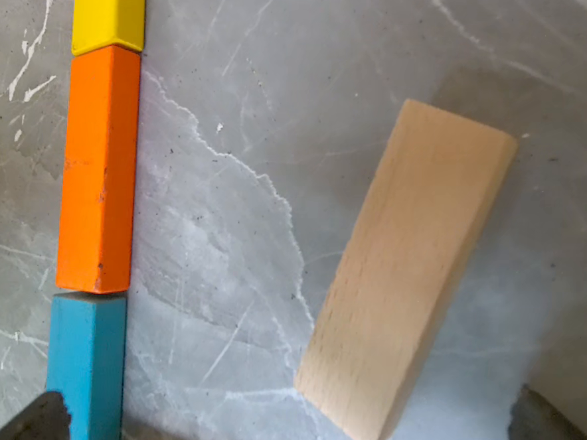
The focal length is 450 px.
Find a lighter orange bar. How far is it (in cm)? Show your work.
Position in the image: (99, 180)
Edges: (92, 292), (105, 47)
Apparent size = sqrt((105 - 92)^2 + (292 - 47)^2) = 245 px
Actual size ≈ 9.0 cm
Distance = focal length * actual size / apparent size = 450 * 9.0 / 245 = 16.5 cm
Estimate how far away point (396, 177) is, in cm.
10.9
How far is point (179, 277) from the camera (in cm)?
16.6
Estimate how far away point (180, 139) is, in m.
0.17
